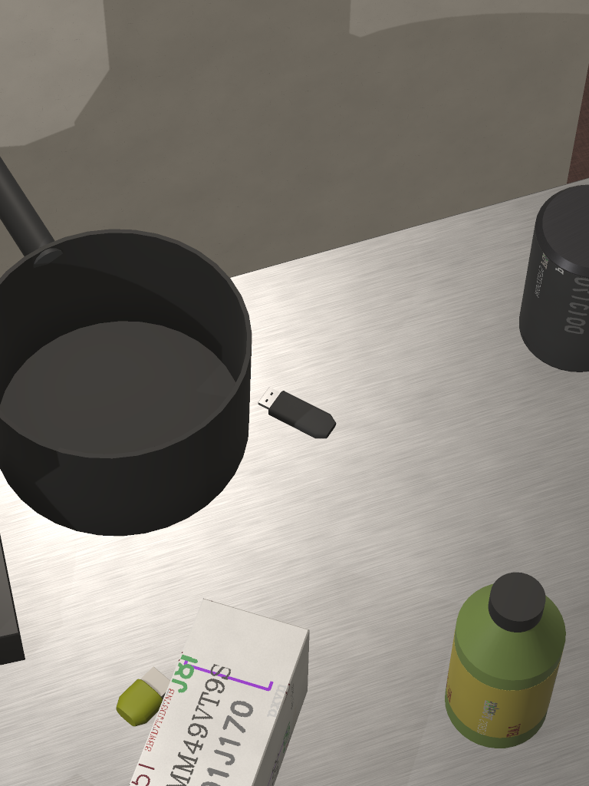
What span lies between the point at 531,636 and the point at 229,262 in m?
0.902

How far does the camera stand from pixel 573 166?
8.643 ft

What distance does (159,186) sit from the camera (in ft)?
6.043

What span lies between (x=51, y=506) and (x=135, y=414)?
9.4cm

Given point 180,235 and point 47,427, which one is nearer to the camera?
point 47,427

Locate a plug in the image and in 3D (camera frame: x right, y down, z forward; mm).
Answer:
(297, 414), at (2, 14, 1328)

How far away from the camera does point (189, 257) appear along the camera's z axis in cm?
129.6

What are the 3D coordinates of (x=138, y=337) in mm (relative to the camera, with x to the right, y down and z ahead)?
(-103, -37, 1365)

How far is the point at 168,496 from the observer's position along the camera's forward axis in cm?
125.8

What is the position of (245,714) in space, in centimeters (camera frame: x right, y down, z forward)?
(-2.7, 17.6, 113.2)

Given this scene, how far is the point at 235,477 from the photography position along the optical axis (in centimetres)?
131.0

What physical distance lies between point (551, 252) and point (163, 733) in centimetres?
38.6

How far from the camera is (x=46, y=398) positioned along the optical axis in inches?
52.64

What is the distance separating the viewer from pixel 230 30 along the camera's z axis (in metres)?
1.711

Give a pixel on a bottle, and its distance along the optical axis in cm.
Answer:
(504, 662), 113.0 cm

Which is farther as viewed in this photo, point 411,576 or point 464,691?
point 411,576

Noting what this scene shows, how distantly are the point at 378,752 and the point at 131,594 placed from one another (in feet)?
0.593

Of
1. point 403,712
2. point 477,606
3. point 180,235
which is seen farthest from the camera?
point 180,235

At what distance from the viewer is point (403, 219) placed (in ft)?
6.596
